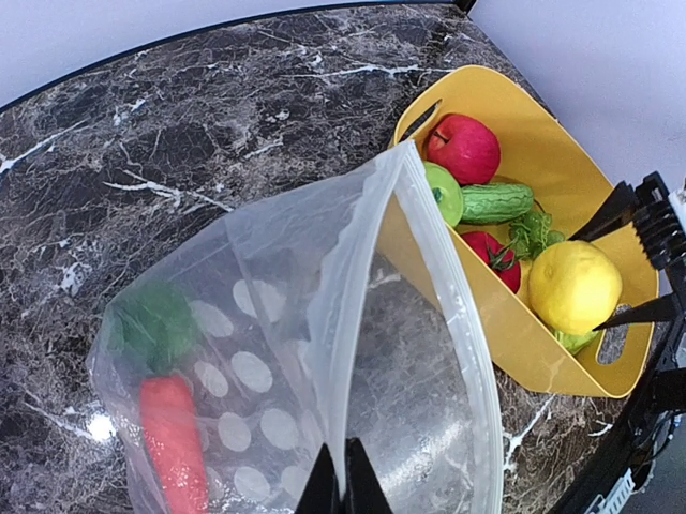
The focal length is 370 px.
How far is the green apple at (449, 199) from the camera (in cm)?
31.5
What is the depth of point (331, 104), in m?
0.39
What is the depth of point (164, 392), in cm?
23.2
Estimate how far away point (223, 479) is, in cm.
21.5
